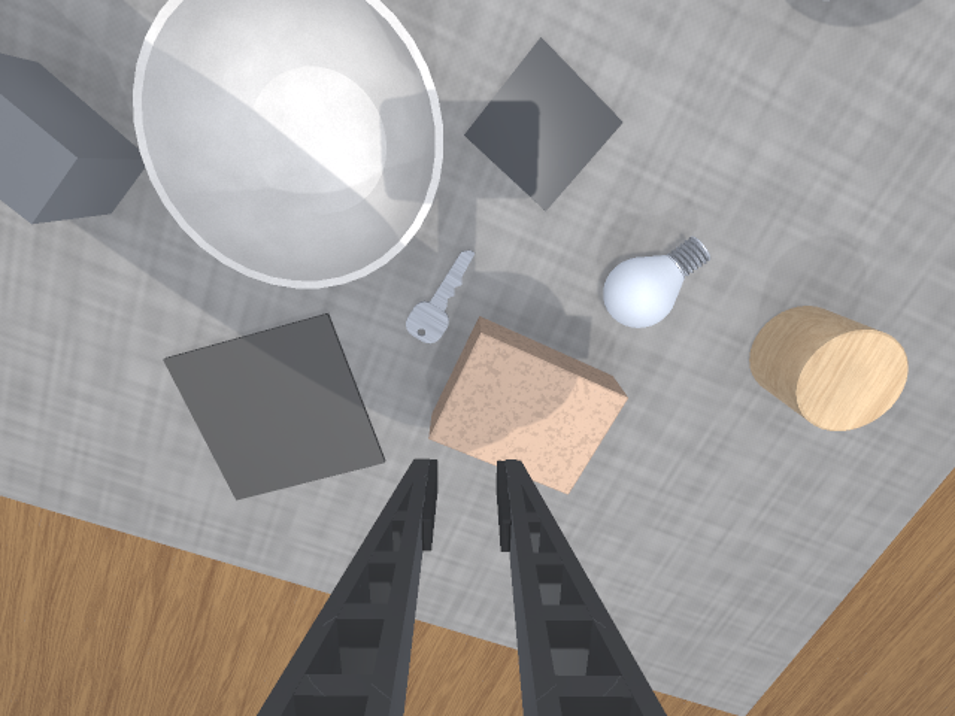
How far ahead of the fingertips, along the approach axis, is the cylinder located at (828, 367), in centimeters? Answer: Approximately 10.4 cm.
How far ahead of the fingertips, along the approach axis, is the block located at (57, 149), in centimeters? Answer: Approximately 9.7 cm.
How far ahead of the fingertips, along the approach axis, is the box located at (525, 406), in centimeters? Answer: Approximately 11.5 cm.
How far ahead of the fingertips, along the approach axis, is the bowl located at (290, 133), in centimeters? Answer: Approximately 13.9 cm.
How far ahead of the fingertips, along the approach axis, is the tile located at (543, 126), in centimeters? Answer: Approximately 14.2 cm.
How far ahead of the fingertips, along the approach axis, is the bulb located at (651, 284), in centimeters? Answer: Approximately 11.5 cm.
